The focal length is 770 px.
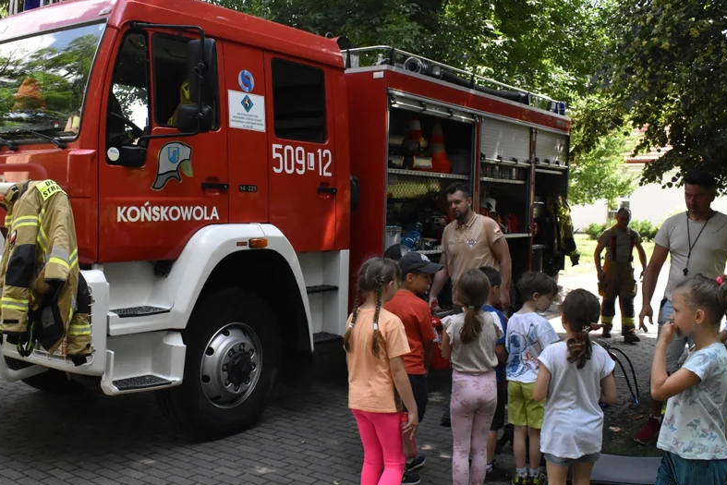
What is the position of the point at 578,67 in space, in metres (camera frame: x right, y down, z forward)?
(3.78, -3.08, 13.71)

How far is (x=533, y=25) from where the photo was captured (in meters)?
13.2

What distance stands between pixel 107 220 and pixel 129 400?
2.39 m

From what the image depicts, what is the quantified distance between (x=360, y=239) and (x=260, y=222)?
1295 mm

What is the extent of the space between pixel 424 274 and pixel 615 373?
422 centimetres

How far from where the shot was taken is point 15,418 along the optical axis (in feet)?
19.0

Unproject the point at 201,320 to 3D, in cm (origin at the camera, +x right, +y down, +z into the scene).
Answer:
(-111, 53, 523)

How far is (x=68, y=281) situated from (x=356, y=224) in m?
3.02

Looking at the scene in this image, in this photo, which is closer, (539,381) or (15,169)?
(539,381)

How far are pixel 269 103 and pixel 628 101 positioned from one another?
2673mm

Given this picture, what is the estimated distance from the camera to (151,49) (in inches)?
192

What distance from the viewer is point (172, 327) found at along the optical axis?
4.87m

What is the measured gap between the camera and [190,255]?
16.4 feet

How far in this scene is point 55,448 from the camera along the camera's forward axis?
5201mm

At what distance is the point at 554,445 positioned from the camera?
12.0 ft

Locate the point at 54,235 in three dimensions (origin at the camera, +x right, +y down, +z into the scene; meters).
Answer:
(-1.73, -0.04, 4.20)

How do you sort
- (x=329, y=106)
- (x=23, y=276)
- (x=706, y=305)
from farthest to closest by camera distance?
(x=329, y=106), (x=23, y=276), (x=706, y=305)

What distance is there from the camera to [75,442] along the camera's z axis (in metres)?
5.35

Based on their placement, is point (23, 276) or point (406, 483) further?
point (406, 483)

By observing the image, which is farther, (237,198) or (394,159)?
(394,159)

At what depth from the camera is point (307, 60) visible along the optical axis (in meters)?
6.11

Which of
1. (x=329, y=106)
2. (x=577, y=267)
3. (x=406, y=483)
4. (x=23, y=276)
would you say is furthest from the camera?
(x=577, y=267)

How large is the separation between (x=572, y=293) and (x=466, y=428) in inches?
37.1
